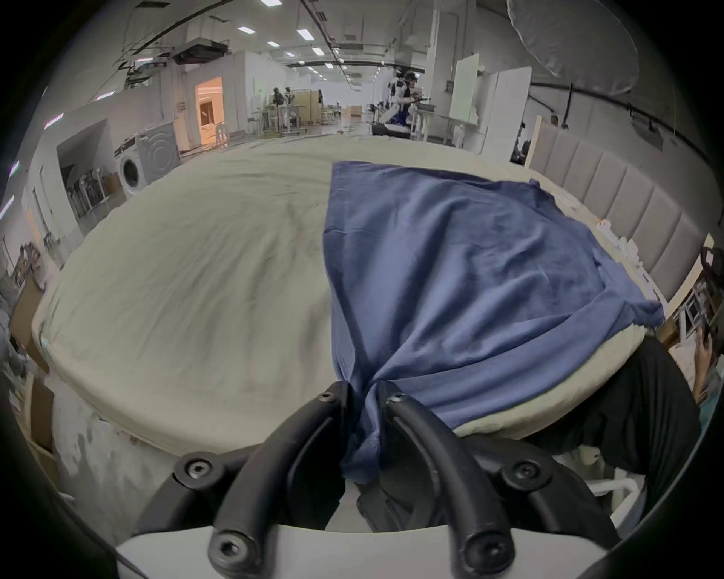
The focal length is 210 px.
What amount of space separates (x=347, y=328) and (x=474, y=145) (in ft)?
14.092

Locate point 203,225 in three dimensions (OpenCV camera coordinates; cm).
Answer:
(-21.1, -8.7, 22.7)

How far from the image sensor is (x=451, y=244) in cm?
20.4

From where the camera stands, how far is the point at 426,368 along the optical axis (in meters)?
0.120

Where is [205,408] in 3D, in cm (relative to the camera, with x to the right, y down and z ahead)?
(-9.4, 7.0, 9.3)

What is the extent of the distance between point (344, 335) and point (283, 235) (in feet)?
0.443

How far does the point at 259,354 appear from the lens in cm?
12.4

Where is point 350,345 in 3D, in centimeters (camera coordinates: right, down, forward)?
(-0.7, 3.3, 12.7)

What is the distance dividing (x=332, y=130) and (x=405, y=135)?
2.056m

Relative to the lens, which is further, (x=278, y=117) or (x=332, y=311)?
(x=278, y=117)

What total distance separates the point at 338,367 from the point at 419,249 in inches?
5.07

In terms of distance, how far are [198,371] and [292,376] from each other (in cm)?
6.7

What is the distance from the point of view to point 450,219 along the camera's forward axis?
0.243m

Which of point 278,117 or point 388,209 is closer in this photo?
point 388,209

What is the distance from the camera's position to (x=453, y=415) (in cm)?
9.9

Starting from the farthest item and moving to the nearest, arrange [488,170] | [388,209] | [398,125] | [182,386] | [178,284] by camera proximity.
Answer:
[398,125] > [488,170] > [388,209] > [178,284] > [182,386]

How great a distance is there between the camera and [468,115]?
8.355ft

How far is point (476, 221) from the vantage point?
0.813 ft

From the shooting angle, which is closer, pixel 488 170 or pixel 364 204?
pixel 364 204

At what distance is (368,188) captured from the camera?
0.295 metres

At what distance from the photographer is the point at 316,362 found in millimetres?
125

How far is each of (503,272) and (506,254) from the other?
0.037 metres

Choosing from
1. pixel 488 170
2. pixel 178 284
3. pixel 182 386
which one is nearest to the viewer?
pixel 182 386
